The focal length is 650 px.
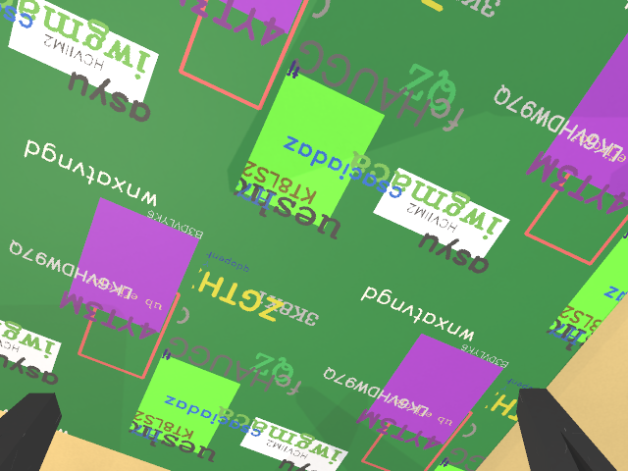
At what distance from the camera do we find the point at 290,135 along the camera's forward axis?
0.119 meters

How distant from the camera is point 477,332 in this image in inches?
5.39

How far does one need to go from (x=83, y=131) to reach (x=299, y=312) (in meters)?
0.055

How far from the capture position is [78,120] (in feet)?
0.398

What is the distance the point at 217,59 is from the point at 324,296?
0.052m

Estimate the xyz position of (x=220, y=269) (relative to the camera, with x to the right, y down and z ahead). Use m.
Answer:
(-0.019, 0.007, 0.135)

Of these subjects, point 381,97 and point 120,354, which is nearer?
point 381,97

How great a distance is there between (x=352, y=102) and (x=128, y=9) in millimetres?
41

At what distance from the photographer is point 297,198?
0.411 ft

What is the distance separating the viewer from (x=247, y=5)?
0.109m

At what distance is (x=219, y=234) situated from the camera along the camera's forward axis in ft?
0.428

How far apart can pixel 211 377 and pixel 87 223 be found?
0.145ft

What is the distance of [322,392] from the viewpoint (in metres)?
0.149

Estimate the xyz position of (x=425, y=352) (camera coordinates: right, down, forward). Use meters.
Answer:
(0.024, 0.025, 0.141)

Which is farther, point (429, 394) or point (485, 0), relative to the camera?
point (429, 394)

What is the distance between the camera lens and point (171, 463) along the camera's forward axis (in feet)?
0.538
